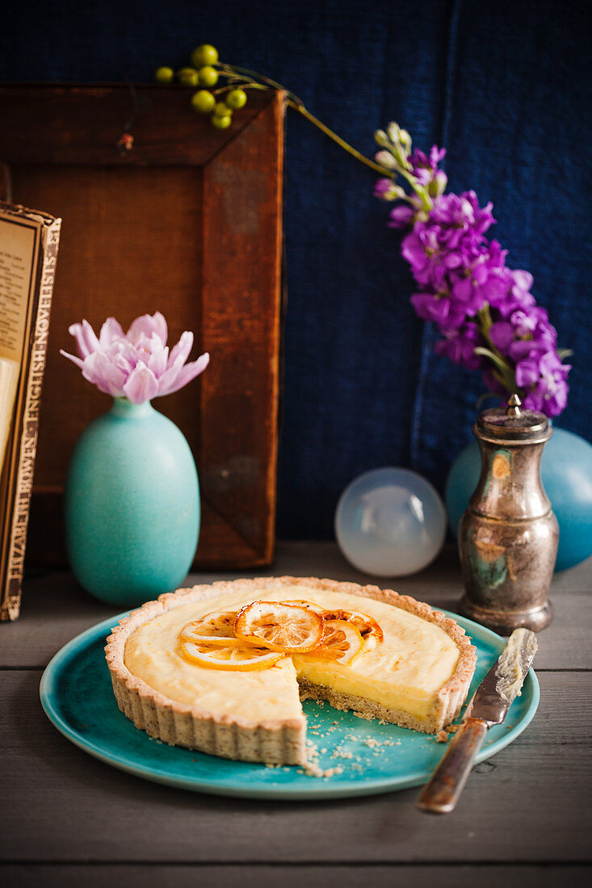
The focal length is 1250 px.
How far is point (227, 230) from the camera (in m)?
0.953
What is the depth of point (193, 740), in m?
0.732
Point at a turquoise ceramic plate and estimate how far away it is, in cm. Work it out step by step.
Location: (222, 777)
Edge pixels: (48, 717), (506, 745)
Apparent size = √((506 − 48)² + (745 − 717)²) = 459 px
True size ≈ 27.3 cm
Depth = focal length × true size ÷ apparent size = 1250 × 27.3 ÷ 459 = 74.3 cm
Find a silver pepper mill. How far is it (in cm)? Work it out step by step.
Location: (509, 525)
Edge pixels: (506, 633), (512, 395)
Apparent size = √((512 − 506)² + (633 − 395)²) = 238 px
True size ≈ 16.8 cm
Depth = focal length × true size ÷ apparent size = 1250 × 16.8 ÷ 238 = 88.2 cm
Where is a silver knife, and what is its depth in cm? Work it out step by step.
Location: (479, 721)
Edge pixels: (430, 810), (531, 632)
Apparent size = √((531 − 430)² + (810 − 632)²) = 205 px
True size ≈ 12.2 cm
Depth = focal length × true size ÷ apparent size = 1250 × 12.2 ÷ 205 = 74.4 cm
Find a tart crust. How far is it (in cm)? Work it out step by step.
Location: (270, 730)
Edge pixels: (115, 693), (473, 669)
Apparent size = √((473 − 115)² + (693 − 669)²) = 359 px
True size ≈ 21.4 cm
Depth = focal length × true size ÷ apparent size = 1250 × 21.4 ÷ 359 = 74.5 cm
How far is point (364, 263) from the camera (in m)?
1.016
